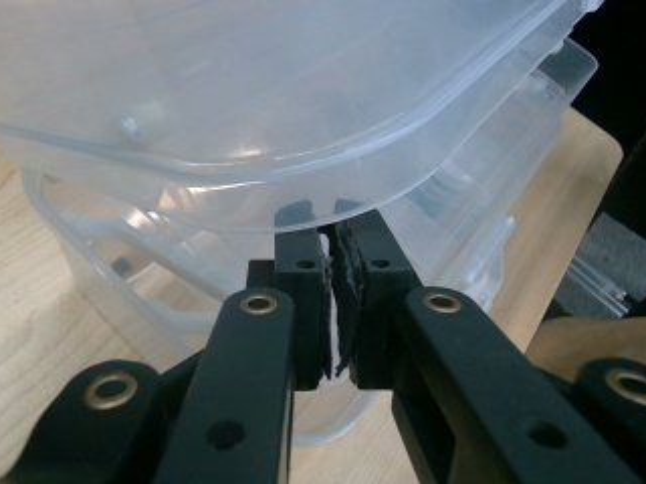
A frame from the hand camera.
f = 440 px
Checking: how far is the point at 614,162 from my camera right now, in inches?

20 in.

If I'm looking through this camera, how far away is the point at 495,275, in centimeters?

29 cm.

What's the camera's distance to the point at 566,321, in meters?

0.41 m.

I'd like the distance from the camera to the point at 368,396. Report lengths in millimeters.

284 mm.

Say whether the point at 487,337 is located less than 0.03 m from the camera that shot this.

No.

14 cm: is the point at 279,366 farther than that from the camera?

No.

